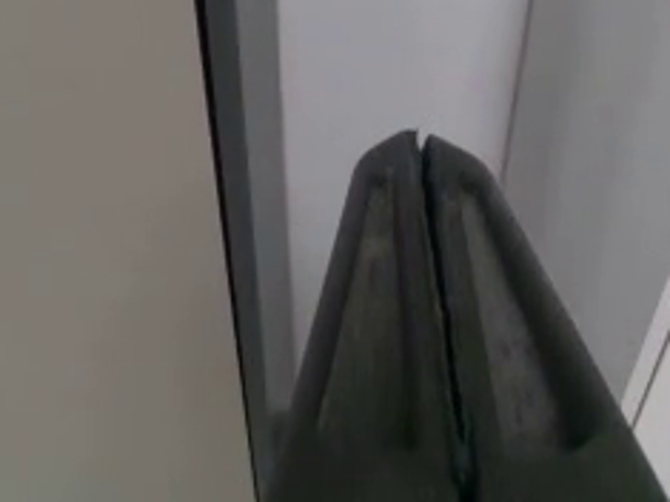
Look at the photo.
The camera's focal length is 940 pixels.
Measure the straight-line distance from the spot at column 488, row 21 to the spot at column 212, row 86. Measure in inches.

roughly 13 in

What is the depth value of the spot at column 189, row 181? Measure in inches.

roughly 13 in

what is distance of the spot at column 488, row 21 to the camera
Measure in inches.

roughly 23 in

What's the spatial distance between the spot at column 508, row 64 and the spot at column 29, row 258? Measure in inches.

roughly 14 in

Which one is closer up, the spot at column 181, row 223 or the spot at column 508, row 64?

the spot at column 181, row 223

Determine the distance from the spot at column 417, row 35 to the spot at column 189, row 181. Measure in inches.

roughly 12 in

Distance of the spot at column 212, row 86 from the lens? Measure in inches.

roughly 12 in

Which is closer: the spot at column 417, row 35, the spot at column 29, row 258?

the spot at column 29, row 258

